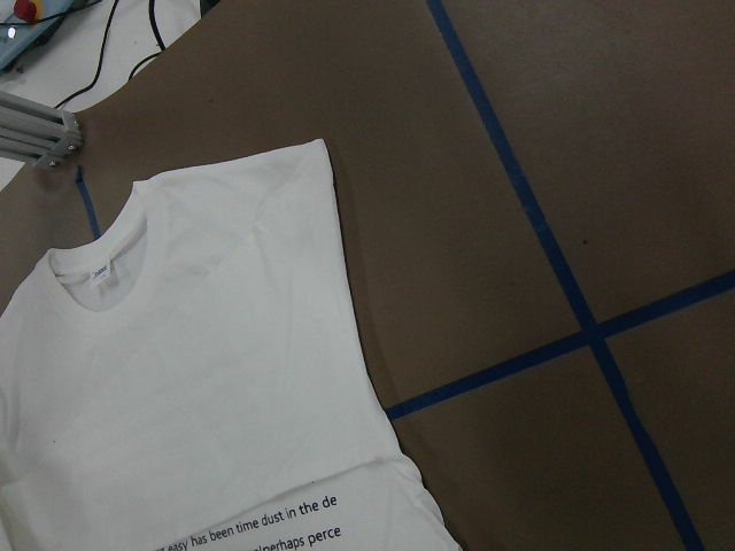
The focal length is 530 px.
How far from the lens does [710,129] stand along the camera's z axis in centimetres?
32.3

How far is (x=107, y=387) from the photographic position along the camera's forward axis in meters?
0.54

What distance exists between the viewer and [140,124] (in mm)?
532

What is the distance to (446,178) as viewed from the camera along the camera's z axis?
0.39 metres

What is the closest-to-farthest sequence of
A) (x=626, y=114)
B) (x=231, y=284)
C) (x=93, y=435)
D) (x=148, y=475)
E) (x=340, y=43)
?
(x=626, y=114) < (x=340, y=43) < (x=231, y=284) < (x=148, y=475) < (x=93, y=435)

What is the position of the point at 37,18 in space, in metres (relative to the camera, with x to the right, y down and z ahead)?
(-0.456, -0.351, 0.726)

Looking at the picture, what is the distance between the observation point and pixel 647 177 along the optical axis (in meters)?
0.34

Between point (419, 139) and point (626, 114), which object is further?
point (419, 139)

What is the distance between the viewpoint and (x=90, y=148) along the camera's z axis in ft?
1.84

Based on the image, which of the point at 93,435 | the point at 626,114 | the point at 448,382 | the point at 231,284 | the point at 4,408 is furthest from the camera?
the point at 4,408

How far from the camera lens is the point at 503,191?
0.38m

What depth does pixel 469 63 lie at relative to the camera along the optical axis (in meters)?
0.39

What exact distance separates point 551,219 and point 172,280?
345 mm

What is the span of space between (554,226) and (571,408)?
0.397 feet

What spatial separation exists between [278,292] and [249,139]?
141 millimetres

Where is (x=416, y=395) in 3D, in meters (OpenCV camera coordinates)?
(0.035, 0.091, 0.396)

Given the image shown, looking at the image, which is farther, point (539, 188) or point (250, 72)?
point (250, 72)

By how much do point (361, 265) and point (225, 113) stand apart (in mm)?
200

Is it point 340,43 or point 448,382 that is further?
point 340,43

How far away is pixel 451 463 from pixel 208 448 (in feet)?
0.74

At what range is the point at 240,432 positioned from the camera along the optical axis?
461 millimetres

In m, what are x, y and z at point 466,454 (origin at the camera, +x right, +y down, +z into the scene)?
(0.070, 0.128, 0.378)
